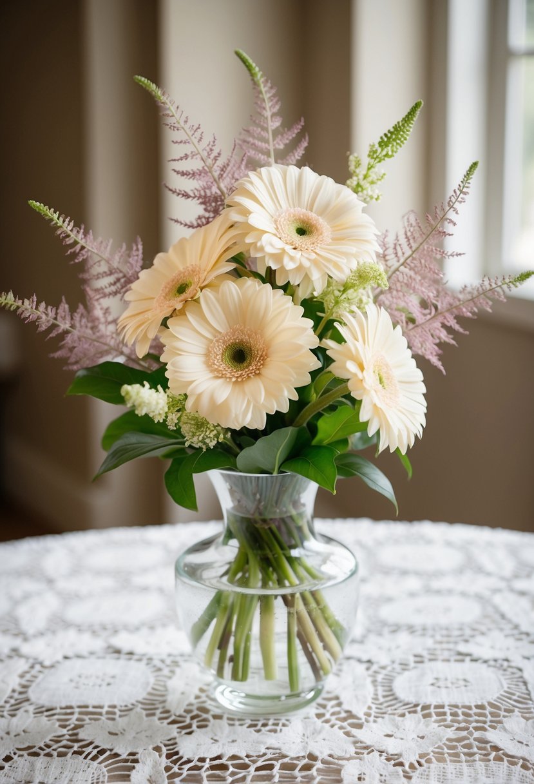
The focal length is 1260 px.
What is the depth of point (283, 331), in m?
0.788
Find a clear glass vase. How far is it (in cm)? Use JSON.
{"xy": [268, 596], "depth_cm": 86.7}
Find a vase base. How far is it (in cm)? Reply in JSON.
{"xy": [262, 701], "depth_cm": 89.1}
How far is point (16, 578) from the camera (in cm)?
110.6
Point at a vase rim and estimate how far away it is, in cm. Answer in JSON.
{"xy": [261, 475], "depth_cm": 85.2}
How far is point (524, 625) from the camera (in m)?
1.016
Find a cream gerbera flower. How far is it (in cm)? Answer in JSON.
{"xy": [239, 354], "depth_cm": 79.8}
